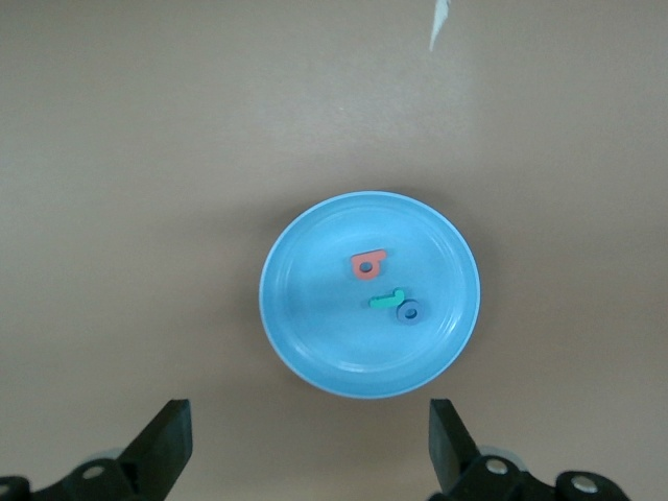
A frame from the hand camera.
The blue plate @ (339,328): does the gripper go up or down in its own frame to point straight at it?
Down
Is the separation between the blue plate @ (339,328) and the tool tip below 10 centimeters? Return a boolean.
False
